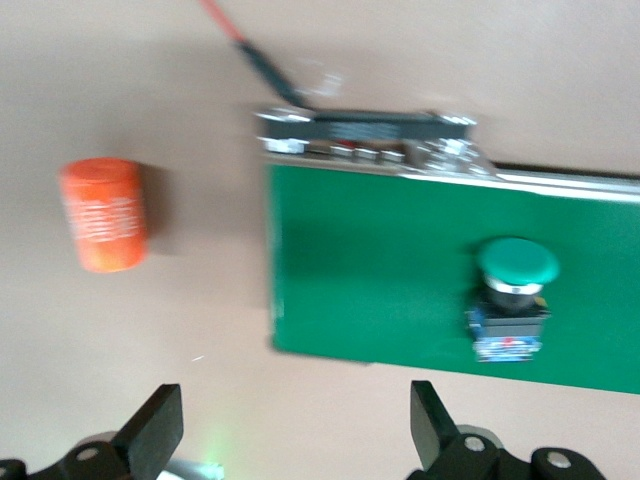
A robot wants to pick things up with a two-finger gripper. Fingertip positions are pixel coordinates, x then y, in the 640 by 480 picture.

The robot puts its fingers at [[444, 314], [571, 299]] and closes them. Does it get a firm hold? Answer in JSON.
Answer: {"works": true}

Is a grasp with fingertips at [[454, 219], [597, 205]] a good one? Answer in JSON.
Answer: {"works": false, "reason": "misses"}

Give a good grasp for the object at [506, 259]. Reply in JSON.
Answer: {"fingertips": [[455, 310], [560, 309]]}

